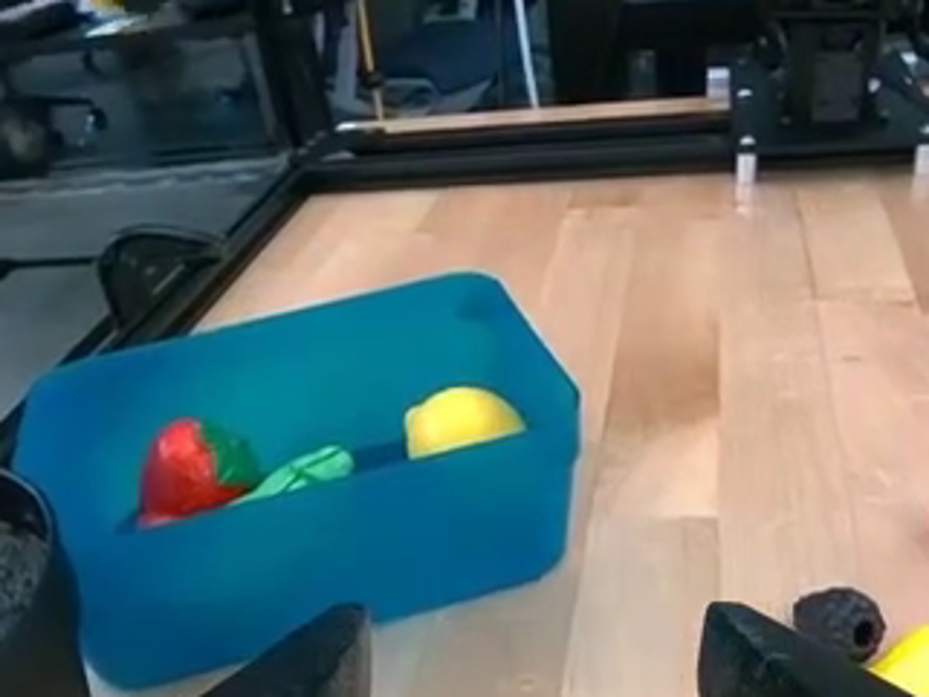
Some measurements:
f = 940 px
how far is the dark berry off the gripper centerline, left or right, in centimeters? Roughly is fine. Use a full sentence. Lining my fingers up with the dark berry takes a sideways move of 10 cm right.
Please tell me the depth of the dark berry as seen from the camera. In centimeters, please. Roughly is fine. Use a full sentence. The z-distance from the camera to the dark berry is 27 cm.
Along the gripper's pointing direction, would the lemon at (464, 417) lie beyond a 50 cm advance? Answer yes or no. no
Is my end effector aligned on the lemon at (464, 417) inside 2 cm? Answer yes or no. no
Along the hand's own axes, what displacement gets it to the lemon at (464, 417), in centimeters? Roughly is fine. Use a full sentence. The hand-frame displacement from the fingertips to the lemon at (464, 417) is 1 cm left, 4 cm down and 23 cm forward.
